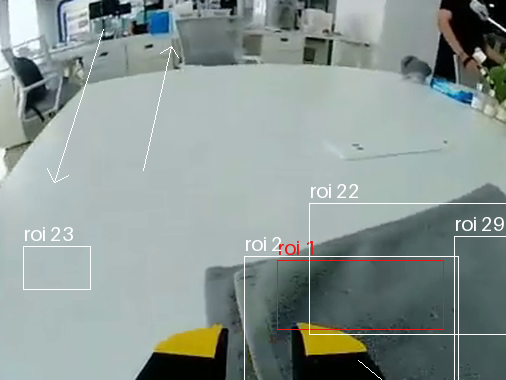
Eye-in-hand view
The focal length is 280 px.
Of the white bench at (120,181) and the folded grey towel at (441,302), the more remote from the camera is the white bench.
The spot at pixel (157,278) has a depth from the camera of 19.2cm.
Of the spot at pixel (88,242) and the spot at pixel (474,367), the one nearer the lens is the spot at pixel (474,367).
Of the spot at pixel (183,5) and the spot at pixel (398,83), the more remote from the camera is the spot at pixel (183,5).
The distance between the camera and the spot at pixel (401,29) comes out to 255.1cm.
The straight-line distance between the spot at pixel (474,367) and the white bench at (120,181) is 36.9cm.
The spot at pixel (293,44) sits 239.2cm from the camera.
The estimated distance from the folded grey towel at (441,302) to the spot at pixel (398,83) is 85.0cm.
